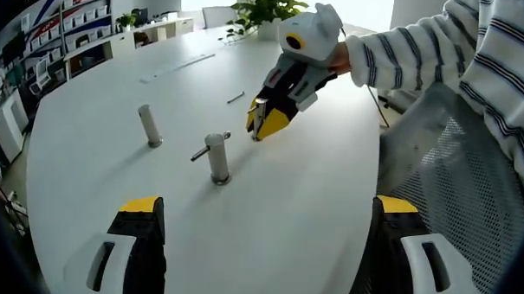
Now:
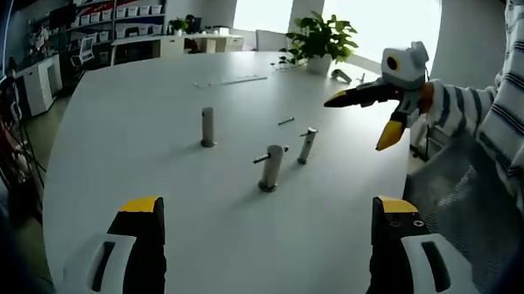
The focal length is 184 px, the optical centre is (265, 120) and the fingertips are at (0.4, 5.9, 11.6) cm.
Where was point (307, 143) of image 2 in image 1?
[258, 118]
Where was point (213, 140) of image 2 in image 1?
[159, 138]
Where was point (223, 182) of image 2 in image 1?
[175, 182]
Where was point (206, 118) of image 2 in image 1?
[144, 118]
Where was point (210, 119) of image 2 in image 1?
[149, 117]
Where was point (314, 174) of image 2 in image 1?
[272, 151]
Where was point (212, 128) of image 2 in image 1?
[154, 126]
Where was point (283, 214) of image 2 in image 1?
[243, 206]
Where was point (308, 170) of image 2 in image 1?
[265, 147]
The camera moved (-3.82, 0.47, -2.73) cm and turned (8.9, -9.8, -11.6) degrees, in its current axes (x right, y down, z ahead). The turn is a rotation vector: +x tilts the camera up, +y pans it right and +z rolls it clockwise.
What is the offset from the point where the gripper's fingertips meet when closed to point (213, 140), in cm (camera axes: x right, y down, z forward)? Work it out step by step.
Match in image 1: (159, 138)
Lens distortion: too large to triangulate
Estimated depth ≈ 30.1 cm
Right of the camera ≈ -8.8 cm
Down from the camera ≈ 3.4 cm
Offset = (right, down, depth) - fingertips = (-8.8, 3.4, 30.1) - (0.4, 5.9, 11.6) = (-9.2, -2.5, 18.5) cm
Would closing now pinch that exact spot? no
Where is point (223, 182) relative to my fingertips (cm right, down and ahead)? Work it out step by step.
Match in image 1: (175, 182)
Lens distortion: too large to triangulate
Estimated depth ≈ 23.7 cm
Right of the camera ≈ -5.7 cm
Down from the camera ≈ 8.5 cm
Offset = (right, down, depth) - fingertips = (-5.7, 8.5, 23.7) - (0.4, 5.9, 11.6) = (-6.1, 2.6, 12.1) cm
Would closing now pinch that exact spot? no
